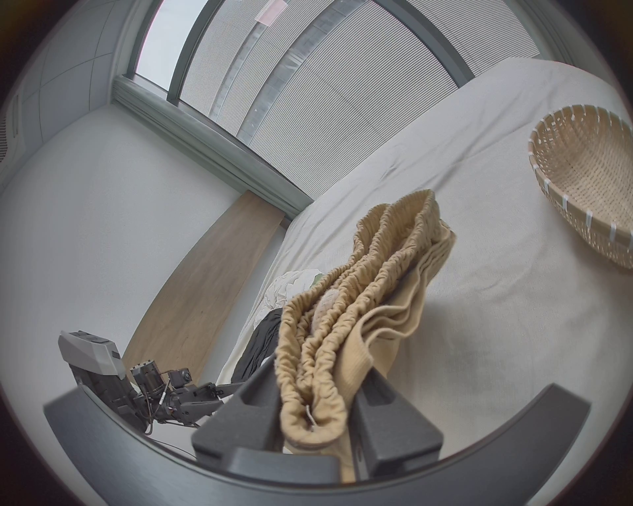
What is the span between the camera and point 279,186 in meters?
1.242

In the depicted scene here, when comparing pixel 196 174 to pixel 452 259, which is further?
pixel 196 174

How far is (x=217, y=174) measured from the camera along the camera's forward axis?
4.039ft

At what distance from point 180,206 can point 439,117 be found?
5.069 feet

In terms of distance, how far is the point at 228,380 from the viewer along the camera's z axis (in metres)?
0.555

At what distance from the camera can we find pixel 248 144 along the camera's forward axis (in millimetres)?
1162

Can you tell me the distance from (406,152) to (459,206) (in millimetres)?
429

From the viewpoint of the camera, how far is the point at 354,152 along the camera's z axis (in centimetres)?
104.0

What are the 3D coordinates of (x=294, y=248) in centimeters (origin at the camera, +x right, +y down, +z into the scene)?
(-11.4, -2.7, 91.3)

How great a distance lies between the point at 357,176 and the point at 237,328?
3.488ft

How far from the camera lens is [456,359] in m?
0.148

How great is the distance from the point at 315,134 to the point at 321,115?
141mm

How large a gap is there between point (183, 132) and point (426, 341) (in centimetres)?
175.5

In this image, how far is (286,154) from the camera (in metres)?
1.168

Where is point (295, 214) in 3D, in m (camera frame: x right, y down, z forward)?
(-0.170, -0.320, 1.406)

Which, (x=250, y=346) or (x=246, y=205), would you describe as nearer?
(x=250, y=346)

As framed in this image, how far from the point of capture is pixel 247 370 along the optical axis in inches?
17.42

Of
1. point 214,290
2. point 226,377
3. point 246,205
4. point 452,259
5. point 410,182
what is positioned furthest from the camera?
point 246,205

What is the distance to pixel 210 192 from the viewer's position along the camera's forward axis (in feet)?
3.817

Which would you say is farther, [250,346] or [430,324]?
[250,346]

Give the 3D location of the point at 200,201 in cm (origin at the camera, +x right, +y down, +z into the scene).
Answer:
(-85.3, -38.4, 108.3)

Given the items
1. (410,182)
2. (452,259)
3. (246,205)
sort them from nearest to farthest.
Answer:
(452,259) → (410,182) → (246,205)

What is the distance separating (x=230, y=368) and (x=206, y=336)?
231 mm
